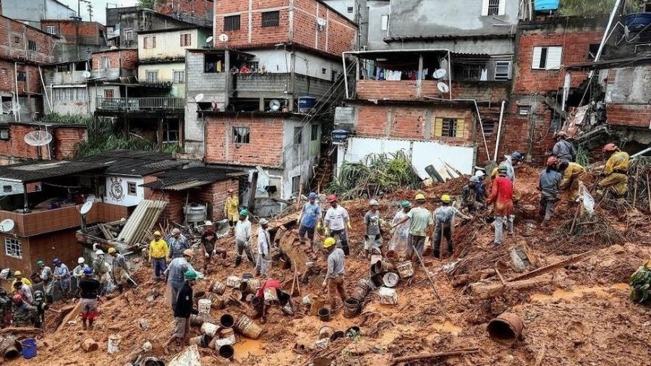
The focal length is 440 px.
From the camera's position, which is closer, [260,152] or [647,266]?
[647,266]

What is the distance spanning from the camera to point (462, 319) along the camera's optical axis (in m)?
8.03

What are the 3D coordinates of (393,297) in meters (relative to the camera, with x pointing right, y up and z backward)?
(1.45, -2.43, -9.33)

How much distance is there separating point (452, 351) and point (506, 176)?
18.0ft

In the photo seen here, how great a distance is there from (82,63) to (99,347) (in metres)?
32.8

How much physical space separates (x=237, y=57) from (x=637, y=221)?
71.7 feet

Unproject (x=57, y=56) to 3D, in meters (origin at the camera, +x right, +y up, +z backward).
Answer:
(-25.70, 12.11, -42.12)

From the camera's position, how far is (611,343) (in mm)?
6758

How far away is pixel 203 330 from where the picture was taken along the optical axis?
9.10 m

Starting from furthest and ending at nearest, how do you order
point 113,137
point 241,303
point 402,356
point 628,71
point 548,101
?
point 113,137 → point 548,101 → point 628,71 → point 241,303 → point 402,356

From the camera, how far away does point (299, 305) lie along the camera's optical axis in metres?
10.3

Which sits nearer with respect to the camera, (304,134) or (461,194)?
(461,194)

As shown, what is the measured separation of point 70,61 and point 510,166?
117 feet

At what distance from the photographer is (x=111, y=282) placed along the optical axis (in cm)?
1538

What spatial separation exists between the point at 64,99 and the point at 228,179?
75.7ft

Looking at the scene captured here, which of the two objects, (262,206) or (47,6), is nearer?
(262,206)

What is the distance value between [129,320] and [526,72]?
20.0 metres

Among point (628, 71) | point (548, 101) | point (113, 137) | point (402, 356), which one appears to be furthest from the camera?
point (113, 137)

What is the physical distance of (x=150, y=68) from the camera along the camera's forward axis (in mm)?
33188

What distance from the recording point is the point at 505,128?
71.1 ft

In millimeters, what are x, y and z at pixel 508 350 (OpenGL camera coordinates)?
(2846, -2609, -6844)

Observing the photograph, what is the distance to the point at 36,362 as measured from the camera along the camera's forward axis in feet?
31.9

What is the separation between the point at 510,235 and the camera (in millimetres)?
11195
